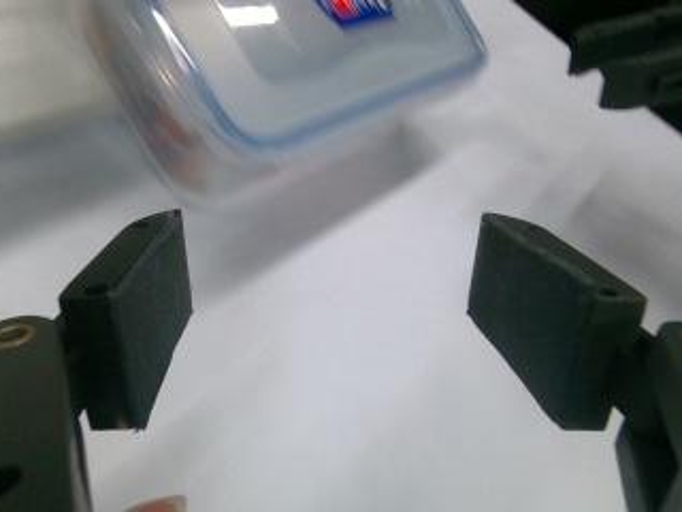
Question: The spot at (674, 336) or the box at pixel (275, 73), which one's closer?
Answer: Out of the box at pixel (275, 73) and the spot at (674, 336), closest to the camera is the spot at (674, 336).

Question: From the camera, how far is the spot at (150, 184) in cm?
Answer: The camera is separated from the spot at (150, 184) by 20.3 cm.

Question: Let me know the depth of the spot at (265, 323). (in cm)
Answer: From the viewpoint of this photo, the spot at (265, 323) is 19.0 cm away.

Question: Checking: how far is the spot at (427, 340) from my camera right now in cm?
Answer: The spot at (427, 340) has a depth from the camera of 22.2 cm.

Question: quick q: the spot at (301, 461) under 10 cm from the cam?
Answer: nope

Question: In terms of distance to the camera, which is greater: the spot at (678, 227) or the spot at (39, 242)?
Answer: Measured from the camera, the farther of the spot at (678, 227) and the spot at (39, 242) is the spot at (678, 227).

